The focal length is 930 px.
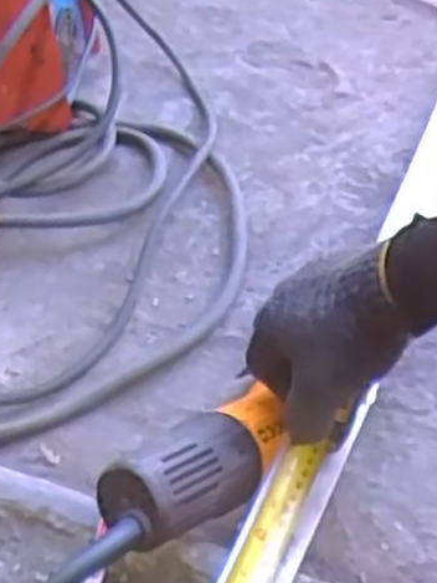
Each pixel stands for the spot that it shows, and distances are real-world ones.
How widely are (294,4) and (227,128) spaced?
241mm

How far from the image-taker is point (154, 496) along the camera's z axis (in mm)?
528

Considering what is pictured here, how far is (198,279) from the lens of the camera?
0.839 m

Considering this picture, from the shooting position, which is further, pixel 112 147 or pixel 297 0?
pixel 297 0

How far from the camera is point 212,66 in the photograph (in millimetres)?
1023

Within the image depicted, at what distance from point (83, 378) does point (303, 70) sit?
17.95 inches

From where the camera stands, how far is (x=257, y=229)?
2.840ft

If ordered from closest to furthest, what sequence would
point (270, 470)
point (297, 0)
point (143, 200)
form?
point (270, 470) → point (143, 200) → point (297, 0)

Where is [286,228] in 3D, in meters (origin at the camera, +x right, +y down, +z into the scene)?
(0.062, -0.059, 0.866)

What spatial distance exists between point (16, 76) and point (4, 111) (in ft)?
0.142

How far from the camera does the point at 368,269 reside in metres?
0.538

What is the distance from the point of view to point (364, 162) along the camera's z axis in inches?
36.39

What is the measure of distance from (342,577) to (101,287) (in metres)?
0.319

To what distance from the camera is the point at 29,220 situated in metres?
0.854

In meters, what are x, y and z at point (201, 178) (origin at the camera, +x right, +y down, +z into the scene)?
(-0.016, -0.110, 0.902)

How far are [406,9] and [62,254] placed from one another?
1.732ft

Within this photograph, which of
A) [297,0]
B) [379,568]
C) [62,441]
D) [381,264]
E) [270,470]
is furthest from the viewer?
[297,0]

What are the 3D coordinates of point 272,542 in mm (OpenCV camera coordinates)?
(30, 143, 557)

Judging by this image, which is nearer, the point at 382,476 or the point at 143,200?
the point at 382,476

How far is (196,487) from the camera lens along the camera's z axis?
551 mm

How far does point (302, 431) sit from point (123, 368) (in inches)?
9.16

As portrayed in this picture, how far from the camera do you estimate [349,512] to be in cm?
68.5
